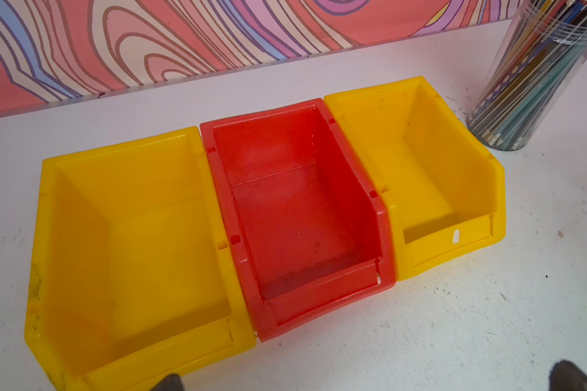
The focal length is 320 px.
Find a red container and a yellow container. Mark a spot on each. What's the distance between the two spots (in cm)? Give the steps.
Red container: at (304, 212), depth ≈ 33.8 cm
Yellow container: at (437, 176), depth ≈ 36.3 cm
Offset in the image plane ≈ 15.3 cm
Depth offset = 36.3 − 33.8 = 2.5 cm
Distance = √(offset in the image plane² + depth offset²) = √(15.3² + 2.5²) = 15.5 cm
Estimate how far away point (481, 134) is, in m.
0.417
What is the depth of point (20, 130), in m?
0.376
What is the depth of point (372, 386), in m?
0.258
